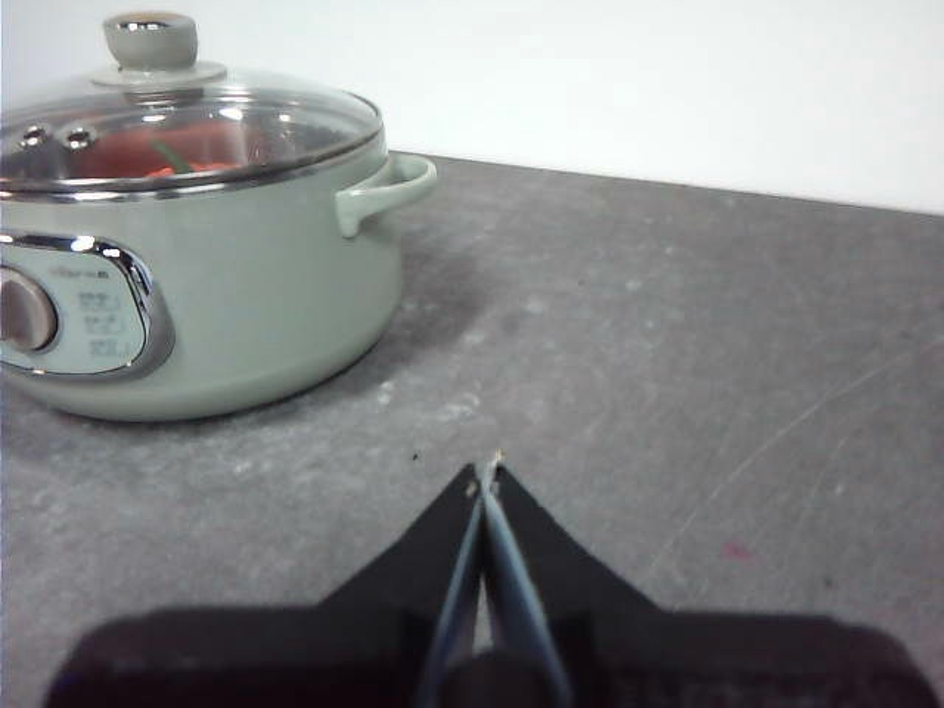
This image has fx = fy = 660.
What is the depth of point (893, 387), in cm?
40.2
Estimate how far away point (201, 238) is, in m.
0.300
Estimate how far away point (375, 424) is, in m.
0.368
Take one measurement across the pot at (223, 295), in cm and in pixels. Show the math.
True span ≈ 19.4 cm
Opposite edges: (218, 64), (218, 415)
Span in the image = 415 - 64 = 351 px
